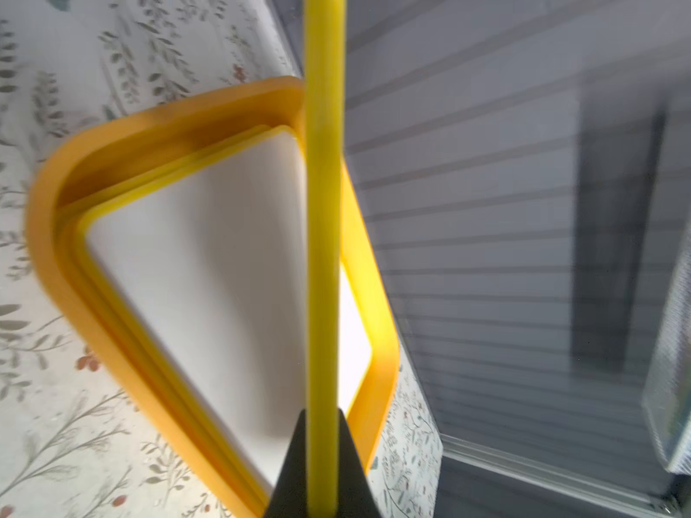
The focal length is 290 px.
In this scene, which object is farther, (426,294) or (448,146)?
(426,294)

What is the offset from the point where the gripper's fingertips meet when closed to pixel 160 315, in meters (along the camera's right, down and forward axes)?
(-0.106, -0.017, 0.076)

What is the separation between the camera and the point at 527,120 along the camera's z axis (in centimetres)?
34.0

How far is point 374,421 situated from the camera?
1.140ft

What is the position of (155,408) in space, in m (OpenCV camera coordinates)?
(-0.092, 0.067, 0.132)

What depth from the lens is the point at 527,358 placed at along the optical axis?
0.555m

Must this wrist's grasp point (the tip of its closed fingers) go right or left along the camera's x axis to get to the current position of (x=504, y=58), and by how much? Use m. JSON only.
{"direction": "right", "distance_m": 0.170}

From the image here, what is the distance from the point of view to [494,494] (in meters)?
0.745

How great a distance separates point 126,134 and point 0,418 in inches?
5.92

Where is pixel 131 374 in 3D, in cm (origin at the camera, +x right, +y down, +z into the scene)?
(-9.8, 5.0, 12.4)

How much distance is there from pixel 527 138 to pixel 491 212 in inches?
3.77

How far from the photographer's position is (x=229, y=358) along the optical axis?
0.212m

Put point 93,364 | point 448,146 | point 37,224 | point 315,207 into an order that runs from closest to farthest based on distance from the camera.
point 315,207
point 37,224
point 93,364
point 448,146

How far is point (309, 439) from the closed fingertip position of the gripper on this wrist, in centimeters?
4.1

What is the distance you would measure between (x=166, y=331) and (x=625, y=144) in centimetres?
45.1

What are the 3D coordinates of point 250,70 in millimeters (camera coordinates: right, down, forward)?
(-96, -177, 283)

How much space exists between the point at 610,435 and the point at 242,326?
728mm

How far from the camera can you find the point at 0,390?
132mm

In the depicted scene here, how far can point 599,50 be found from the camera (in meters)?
0.289

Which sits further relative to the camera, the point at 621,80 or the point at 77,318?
the point at 621,80

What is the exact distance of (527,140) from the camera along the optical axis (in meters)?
0.352

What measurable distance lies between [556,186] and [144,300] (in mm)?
435

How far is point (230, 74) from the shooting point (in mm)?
263

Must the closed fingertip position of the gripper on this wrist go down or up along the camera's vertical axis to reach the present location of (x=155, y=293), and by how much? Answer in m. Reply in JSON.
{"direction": "up", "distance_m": 0.031}

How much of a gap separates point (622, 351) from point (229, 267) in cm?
57.4

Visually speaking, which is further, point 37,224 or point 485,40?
point 485,40

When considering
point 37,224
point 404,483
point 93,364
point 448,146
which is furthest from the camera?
point 404,483
